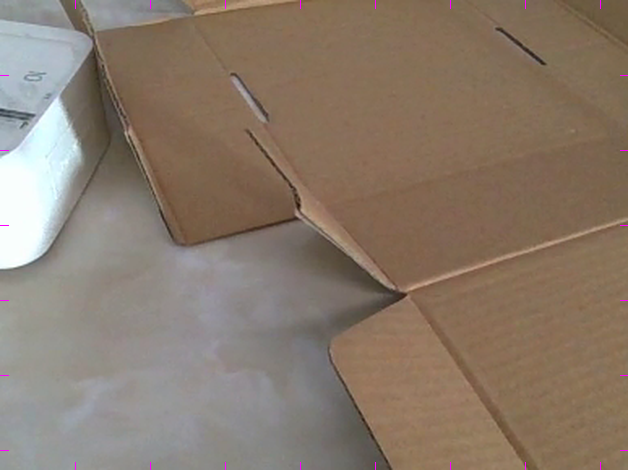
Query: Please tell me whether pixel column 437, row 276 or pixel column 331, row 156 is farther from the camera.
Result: Pixel column 331, row 156.
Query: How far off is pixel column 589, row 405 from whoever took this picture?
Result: Roughly 18.6 cm.
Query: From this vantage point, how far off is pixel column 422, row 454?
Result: Roughly 15.9 cm.
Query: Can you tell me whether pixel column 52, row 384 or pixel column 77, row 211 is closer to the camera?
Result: Pixel column 52, row 384.
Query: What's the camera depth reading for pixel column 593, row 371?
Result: Roughly 19.5 cm.
